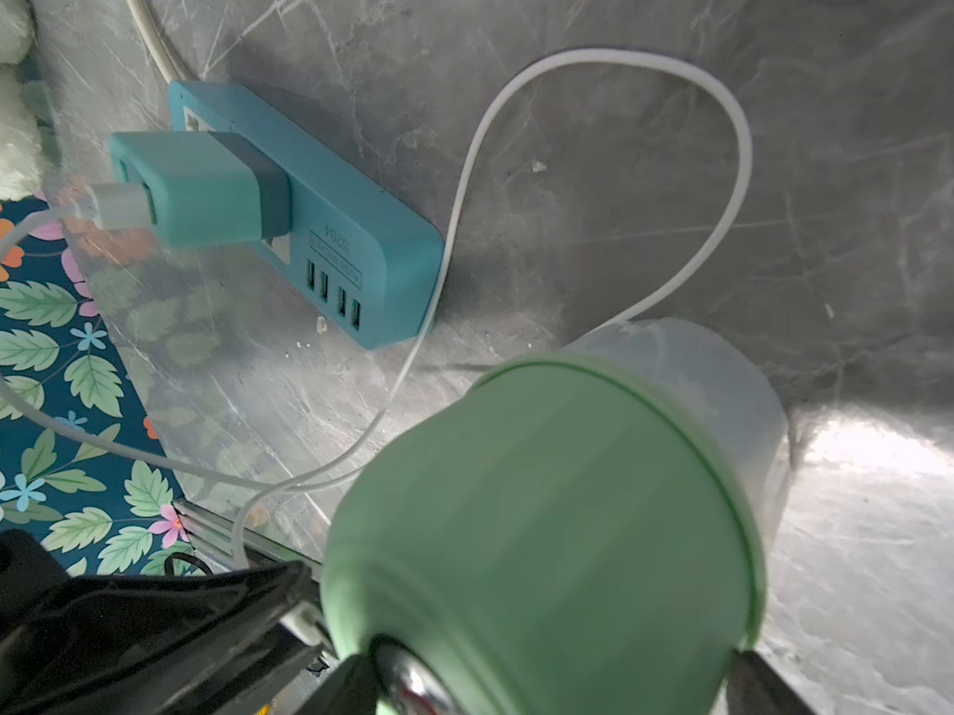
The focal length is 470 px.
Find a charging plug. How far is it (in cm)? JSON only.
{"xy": [219, 193], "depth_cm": 17.9}
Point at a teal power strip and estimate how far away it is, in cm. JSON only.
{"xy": [360, 252], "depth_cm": 18.0}
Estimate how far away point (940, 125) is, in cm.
9.7
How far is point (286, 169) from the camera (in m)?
0.189
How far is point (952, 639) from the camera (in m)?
0.132
